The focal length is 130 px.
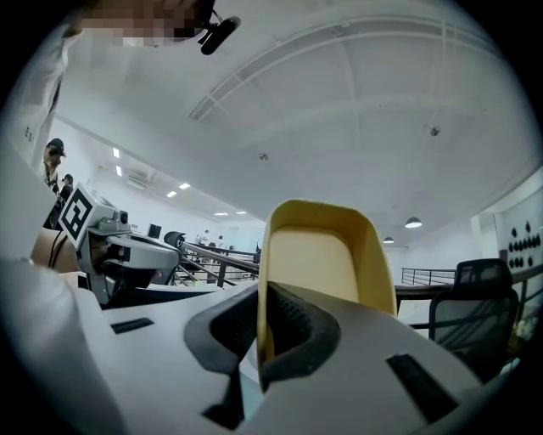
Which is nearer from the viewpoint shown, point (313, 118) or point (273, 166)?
point (313, 118)

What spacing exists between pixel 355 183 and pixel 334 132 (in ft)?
6.114

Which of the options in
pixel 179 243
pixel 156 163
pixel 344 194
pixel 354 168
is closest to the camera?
pixel 179 243

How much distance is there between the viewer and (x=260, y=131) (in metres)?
2.444

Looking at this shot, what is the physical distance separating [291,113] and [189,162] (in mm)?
2162

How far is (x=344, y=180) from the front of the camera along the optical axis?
3.392 meters

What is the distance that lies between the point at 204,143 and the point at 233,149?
72.3cm

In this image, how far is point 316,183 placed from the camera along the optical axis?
3.814m

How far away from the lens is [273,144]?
2739mm

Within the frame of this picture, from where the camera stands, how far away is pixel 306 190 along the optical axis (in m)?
4.214

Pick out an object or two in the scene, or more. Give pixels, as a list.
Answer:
- container [321,254]

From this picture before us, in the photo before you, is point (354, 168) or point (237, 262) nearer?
point (237, 262)

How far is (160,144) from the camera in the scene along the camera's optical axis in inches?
65.42

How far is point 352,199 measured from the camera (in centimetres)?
403.5

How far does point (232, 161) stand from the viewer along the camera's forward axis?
2821 mm

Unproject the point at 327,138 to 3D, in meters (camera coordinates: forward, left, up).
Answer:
(2.377, -1.209, 1.717)

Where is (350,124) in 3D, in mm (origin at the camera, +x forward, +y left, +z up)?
(1924, -1555, 1832)

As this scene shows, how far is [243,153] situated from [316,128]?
5.860 ft
